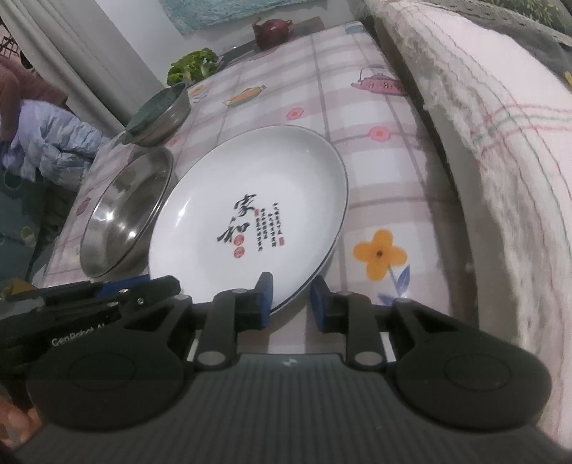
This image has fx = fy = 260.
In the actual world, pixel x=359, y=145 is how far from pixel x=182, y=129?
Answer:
About 32.3 centimeters apart.
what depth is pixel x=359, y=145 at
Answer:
It's about 23.0 centimeters away.
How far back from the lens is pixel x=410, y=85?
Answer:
Roughly 26.7 centimeters.
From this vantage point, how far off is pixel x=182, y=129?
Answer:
41.8 centimeters.
